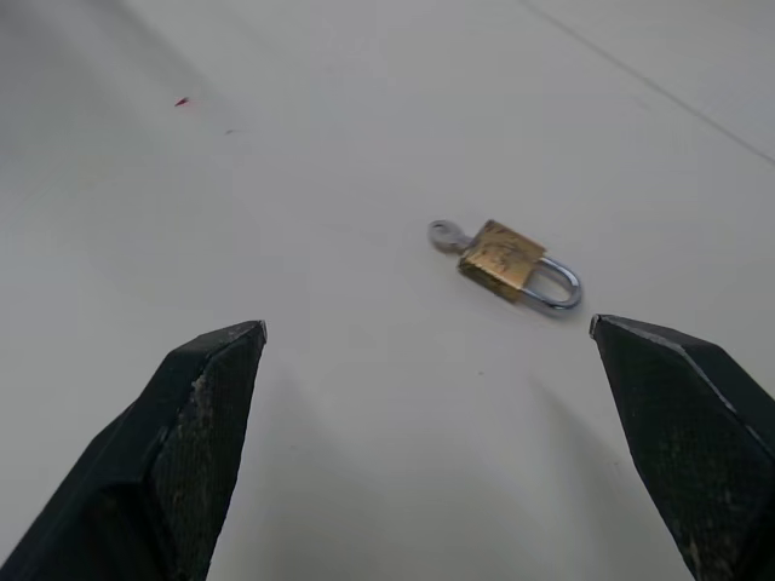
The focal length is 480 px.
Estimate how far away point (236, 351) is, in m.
0.09
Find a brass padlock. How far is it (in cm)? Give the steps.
Pixel: (499, 259)
Edges: (431, 222), (579, 302)
Size in pixels = √((579 − 431)² + (302 − 222)²) = 168 px
Physical size ≈ 6.2 cm
Depth = focal length × physical size / size in pixels = 480 × 6.2 / 168 = 17.7 cm
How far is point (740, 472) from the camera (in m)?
0.06
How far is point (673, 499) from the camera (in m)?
0.07
